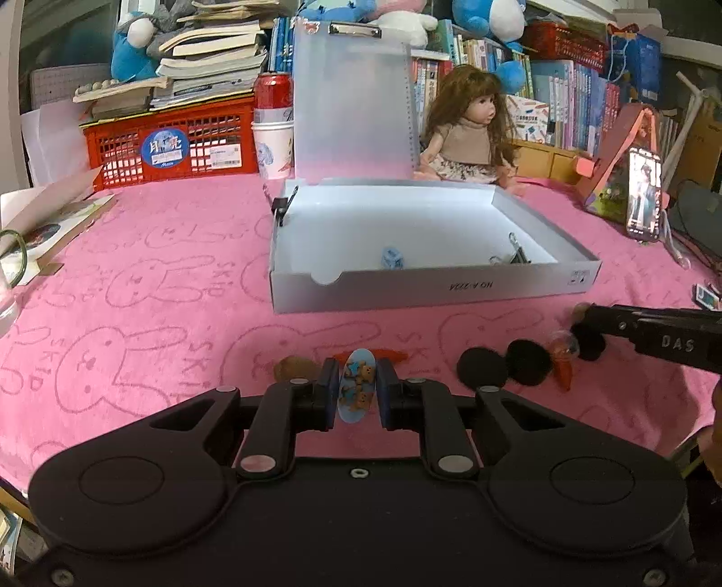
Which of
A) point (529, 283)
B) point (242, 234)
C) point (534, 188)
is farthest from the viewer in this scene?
point (534, 188)

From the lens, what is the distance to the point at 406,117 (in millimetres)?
564

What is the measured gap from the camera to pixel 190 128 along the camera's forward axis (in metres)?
0.526

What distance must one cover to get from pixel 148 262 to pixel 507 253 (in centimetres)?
37.7

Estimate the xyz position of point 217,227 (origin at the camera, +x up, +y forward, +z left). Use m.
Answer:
(0.066, 0.364, 0.164)

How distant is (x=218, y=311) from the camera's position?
0.783ft

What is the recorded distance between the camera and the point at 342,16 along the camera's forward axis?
508 millimetres

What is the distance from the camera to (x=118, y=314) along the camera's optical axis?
223mm

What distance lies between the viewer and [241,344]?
211 mm

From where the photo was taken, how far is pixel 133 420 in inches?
5.96

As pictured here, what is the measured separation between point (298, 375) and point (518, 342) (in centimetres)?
14.6

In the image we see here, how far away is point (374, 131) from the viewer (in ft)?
1.815

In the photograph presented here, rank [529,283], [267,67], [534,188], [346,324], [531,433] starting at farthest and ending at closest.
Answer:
[534,188] > [267,67] > [529,283] > [346,324] > [531,433]

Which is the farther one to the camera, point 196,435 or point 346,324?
point 346,324

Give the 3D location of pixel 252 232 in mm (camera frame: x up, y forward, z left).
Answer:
(56, 354, 117)

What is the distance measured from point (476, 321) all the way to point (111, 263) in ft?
1.183

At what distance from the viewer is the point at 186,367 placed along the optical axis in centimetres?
18.9

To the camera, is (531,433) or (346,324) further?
(346,324)

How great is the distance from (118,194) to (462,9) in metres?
0.806

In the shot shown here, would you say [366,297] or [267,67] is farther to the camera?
[267,67]

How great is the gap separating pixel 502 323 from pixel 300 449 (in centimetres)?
17.4

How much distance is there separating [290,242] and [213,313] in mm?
117

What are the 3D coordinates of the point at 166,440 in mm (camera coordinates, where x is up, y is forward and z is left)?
(-35, 60, 43)
